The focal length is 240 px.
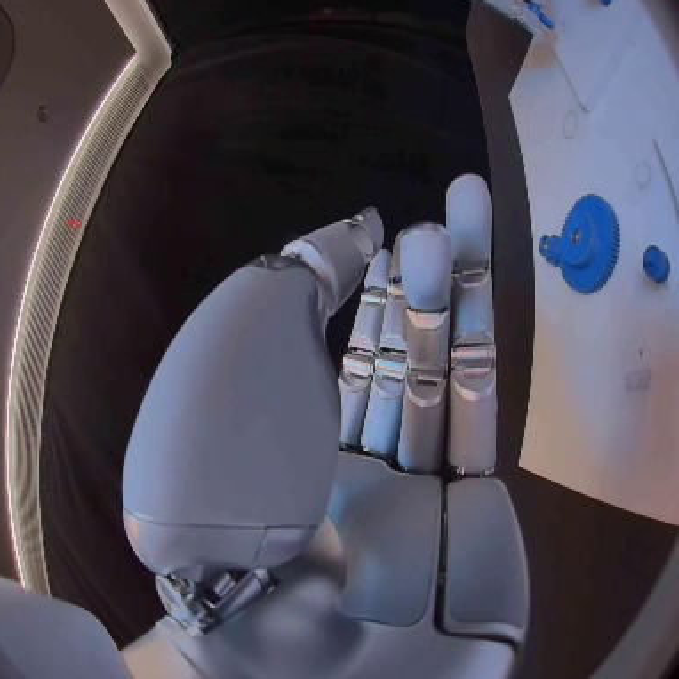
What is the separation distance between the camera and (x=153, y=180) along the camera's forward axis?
0.701 m

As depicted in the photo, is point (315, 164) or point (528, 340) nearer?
point (528, 340)

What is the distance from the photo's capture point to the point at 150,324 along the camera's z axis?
2.126 ft

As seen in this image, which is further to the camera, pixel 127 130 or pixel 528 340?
pixel 127 130

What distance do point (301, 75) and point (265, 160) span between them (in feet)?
1.136

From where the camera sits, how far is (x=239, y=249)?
64.1 cm

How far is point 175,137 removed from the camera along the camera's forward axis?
2.334 feet

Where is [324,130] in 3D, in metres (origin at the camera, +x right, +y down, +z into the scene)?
(-0.037, -0.527, 0.650)

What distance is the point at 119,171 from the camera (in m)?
0.734

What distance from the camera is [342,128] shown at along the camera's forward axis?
25.43 inches

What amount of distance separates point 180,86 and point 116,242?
2.327 feet

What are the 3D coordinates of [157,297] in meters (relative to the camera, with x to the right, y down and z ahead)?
(-0.602, -0.101, 0.653)

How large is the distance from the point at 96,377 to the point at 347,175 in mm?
1109

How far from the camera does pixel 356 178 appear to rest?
2.071 ft

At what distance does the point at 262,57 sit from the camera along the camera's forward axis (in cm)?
70.2

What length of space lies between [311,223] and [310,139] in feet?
0.814

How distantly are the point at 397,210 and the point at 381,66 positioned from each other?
1.657 feet

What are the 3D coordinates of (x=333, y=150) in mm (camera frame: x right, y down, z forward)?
(-10, -457, 643)

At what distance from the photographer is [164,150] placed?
0.711 meters

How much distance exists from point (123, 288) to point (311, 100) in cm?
89.2

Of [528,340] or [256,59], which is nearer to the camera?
[528,340]
